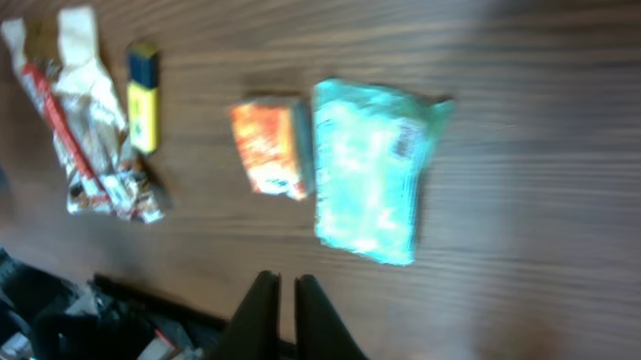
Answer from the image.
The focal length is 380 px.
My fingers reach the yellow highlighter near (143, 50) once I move 12.0 centimetres to the left, 2.1 centimetres up and 23.5 centimetres forward.
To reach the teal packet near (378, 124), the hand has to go right.
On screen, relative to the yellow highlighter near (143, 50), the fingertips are lower.
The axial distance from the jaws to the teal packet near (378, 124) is 14.4 centimetres.
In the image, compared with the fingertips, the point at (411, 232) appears higher.
